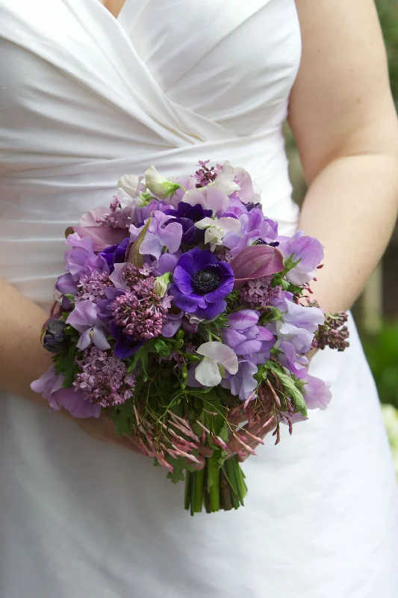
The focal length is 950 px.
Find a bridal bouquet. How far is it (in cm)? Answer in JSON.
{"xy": [190, 325], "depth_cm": 82.2}
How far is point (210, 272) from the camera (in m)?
0.826
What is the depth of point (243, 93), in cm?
110.4
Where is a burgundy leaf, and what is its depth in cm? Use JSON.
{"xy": [255, 263], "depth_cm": 83.3}
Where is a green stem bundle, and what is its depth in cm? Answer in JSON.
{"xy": [215, 486], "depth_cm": 101.4}
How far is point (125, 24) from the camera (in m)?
1.069
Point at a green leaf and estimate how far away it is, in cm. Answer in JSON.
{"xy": [135, 247], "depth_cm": 83.6}
